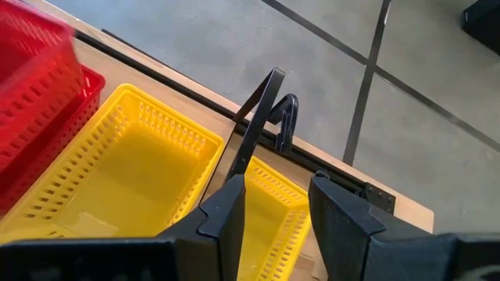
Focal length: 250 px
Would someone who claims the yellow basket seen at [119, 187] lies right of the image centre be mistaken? yes
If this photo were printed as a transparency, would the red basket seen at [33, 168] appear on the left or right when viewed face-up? left
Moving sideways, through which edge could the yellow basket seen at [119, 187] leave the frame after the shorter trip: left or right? left
